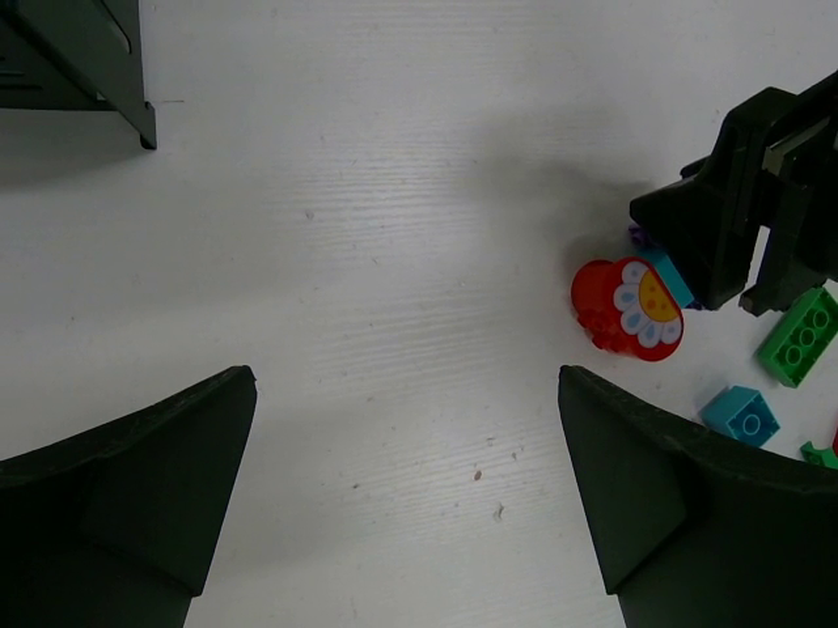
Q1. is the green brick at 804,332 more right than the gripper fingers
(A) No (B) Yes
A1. (B)

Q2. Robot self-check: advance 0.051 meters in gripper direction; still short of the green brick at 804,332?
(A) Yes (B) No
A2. (A)

